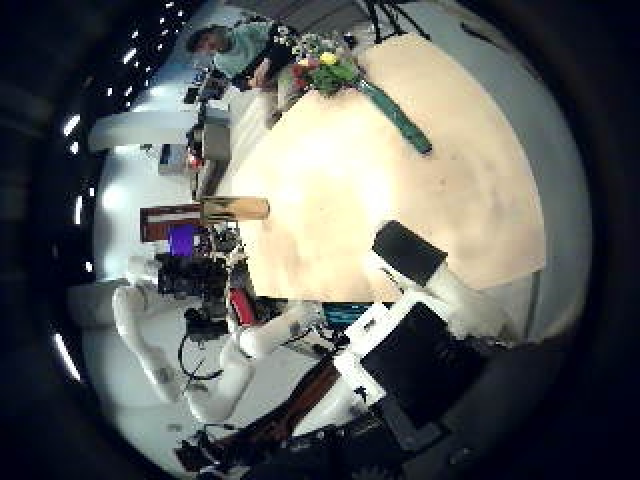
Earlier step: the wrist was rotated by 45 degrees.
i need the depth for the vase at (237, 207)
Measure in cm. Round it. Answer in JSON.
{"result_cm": 54}
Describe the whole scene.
A wide fisheye view shows a pale tabletop in an indoor workspace, with colourful flowers and a long green object on it. A person in a light green top sits near the table's edge. White robot arms and cluttered equipment fill the lower and left parts of the view.
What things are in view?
A pale tabletop, a bunch of flowers with a green vase-like object, a seated person, white robot arms, a purple object and assorted equipment.
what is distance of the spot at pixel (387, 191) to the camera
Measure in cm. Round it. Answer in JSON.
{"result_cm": 35}
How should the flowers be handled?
Gently, without crushing the blooms.
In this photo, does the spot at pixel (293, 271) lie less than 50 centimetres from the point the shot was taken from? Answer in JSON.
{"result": false}
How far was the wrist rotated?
45 degrees
